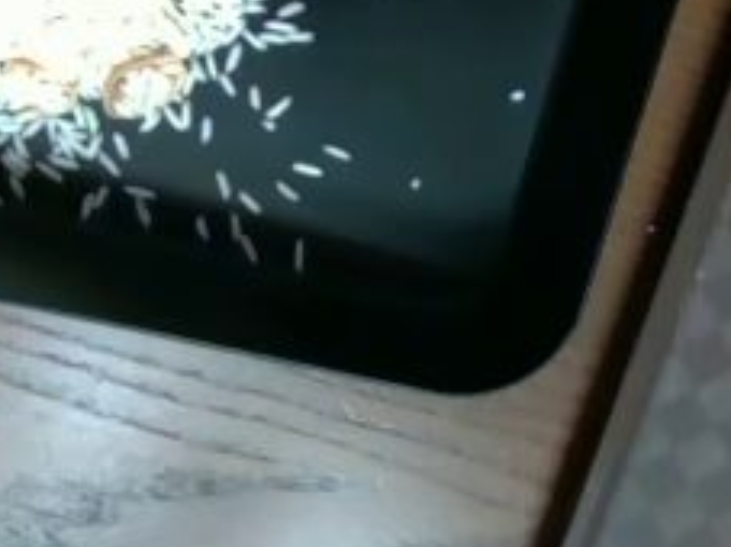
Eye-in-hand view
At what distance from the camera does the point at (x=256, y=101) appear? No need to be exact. 24 cm
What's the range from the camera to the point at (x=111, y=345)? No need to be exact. 26 cm
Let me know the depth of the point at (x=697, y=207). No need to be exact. 25 cm
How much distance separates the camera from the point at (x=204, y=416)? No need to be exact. 26 cm
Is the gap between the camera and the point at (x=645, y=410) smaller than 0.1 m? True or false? false
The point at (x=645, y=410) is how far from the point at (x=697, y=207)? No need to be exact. 5 cm
